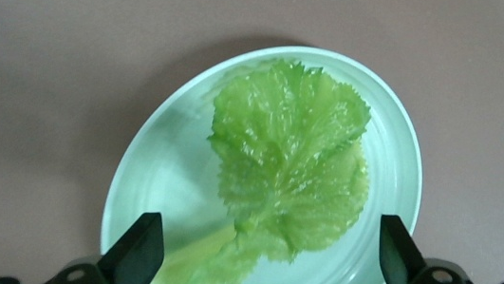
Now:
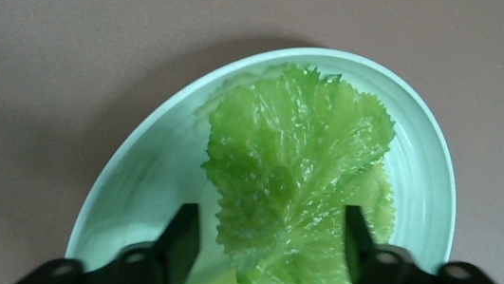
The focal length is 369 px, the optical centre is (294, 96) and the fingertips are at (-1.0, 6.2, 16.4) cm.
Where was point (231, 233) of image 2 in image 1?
[229, 189]
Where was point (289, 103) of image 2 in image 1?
[277, 90]
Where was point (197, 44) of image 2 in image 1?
[205, 42]
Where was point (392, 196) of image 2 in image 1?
[366, 169]
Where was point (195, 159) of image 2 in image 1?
[202, 133]
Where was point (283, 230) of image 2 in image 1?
[272, 191]
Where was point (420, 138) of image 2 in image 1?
[392, 122]
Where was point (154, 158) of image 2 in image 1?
[170, 132]
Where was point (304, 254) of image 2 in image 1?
[291, 214]
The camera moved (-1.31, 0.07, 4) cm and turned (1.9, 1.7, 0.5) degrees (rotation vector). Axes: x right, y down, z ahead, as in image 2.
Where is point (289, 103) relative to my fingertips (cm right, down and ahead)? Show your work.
Match in image 1: (277, 90)
Lens distortion: small
Corrected for the turn = (277, 90) rotated by (-1.9, -1.7, -0.5) degrees = (266, 102)
Parallax in x = 266 − 289 = -23 px
Pixels from centre = 266 − 294 = -28 px
Depth = (focal length × move right − pixels from centre × move ahead) / parallax = (369 × (-1.31) − (-28) × 4) / (-23) = (-483.39 − (-112)) / (-23) = -371.39 / (-23) = 16.1 cm
Right of the camera = (x − centre x) × depth / focal length = (289 − 294) × 16.1 / 369 = -0.2 cm
Down from the camera = (y − centre y) × depth / focal length = (103 − 96) × 16.1 / 369 = 0.3 cm
From the fingertips = (right, down, depth) − fingertips = (-0.2, 0.3, 16.1) − (-1.0, 6.2, 16.4) = (0.8, -5.9, -0.3) cm
Would the fingertips close on that exact spot? no
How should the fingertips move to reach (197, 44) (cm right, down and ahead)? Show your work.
Match in image 1: (205, 42)
Lens distortion: small
Corrected for the turn = (205, 42) rotated by (-1.9, -1.7, -0.5) degrees = (193, 55)
Parallax in y = 55 − 44 = 11 px
Pixels from centre = 55 − 96 = -41 px
Depth = (focal length × move down − pixels from centre × move ahead) / parallax = (369 × 0.07 − (-41) × 4) / 11 = (25.83 − (-164)) / 11 = 189.83 / 11 = 17.3 cm
Right of the camera = (x − centre x) × depth / focal length = (197 − 294) × 17.3 / 369 = -4.5 cm
Down from the camera = (y − centre y) × depth / focal length = (44 − 96) × 17.3 / 369 = -2.4 cm
From the fingertips = (right, down, depth) − fingertips = (-4.5, -2.4, 17.3) − (-1.0, 6.2, 16.4) = (-3.5, -8.6, 0.9) cm
Would the fingertips close on that exact spot? no
